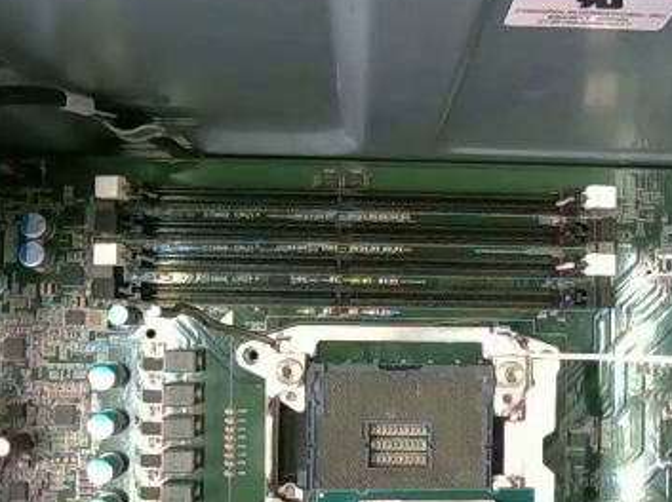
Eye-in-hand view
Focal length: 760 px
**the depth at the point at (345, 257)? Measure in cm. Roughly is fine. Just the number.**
24

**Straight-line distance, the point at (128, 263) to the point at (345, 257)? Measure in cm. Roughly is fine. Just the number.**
7

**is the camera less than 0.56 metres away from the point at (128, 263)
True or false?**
true

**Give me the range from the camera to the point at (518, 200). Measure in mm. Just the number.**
242

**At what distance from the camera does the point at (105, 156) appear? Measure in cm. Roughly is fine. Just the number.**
25

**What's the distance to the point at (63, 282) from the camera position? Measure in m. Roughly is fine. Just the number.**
0.25

